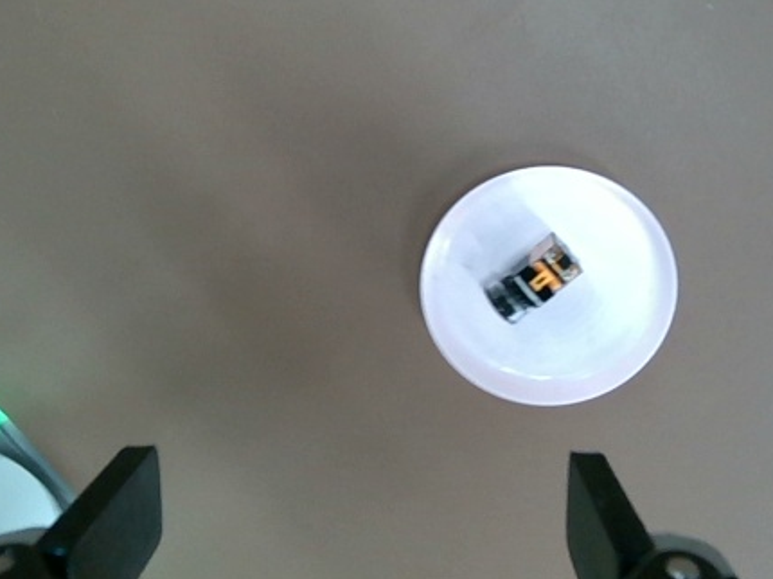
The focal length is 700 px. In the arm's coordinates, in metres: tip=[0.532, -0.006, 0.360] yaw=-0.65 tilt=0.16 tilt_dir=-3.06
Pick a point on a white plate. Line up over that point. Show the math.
White plate: pixel (585, 342)
Going straight down, the gripper lands at: (455, 185)
Gap right in the picture ≈ 0.099 m
Gap up in the picture ≈ -0.121 m
Picture right, in the arm's axes = (cos(yaw), sin(yaw)) = (cos(-0.65), sin(-0.65)) = (0.796, -0.605)
Picture up, in the arm's axes = (-sin(yaw), cos(yaw)) = (0.605, 0.796)
Move = gap right * picture right + gap up * picture up = 0.099 * (0.796, -0.605) + (-0.121) * (0.605, 0.796) = (0.006, -0.156) m
New position = tip + move = (0.532, -0.006) + (0.006, -0.156) = (0.538, -0.162) m
Length of the move = sqrt(0.006^2 + (-0.156)^2) = 0.156 m
Lined up already (within 0.02 m)? 0.156 >= 0.02, so no
